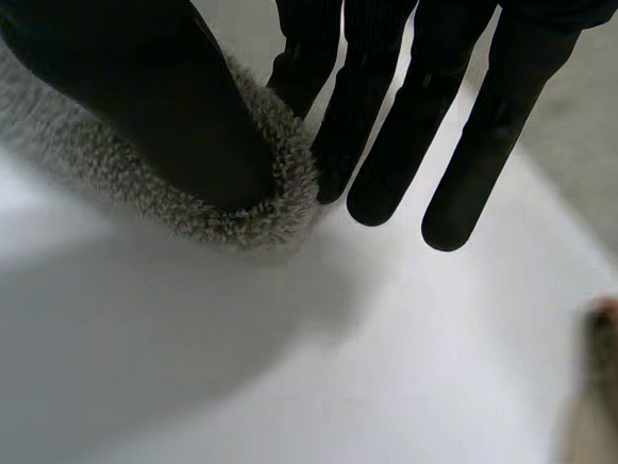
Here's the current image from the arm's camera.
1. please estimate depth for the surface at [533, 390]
23.2 centimeters
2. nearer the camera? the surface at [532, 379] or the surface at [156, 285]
the surface at [156, 285]
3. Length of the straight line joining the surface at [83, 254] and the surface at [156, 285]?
2.3 centimeters
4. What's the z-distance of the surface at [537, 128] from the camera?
57.9 centimeters
